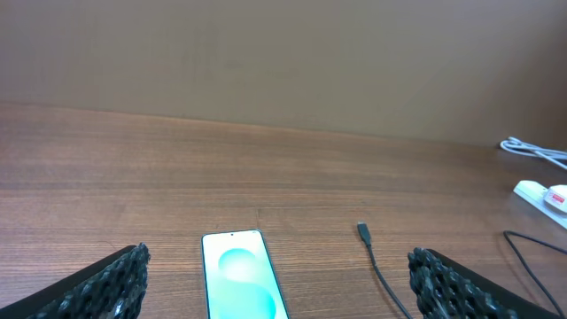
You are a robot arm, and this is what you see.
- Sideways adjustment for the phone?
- Left: 38 millimetres.
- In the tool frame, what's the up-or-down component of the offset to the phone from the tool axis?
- Down: 156 millimetres.
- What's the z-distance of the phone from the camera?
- Roughly 266 millimetres.
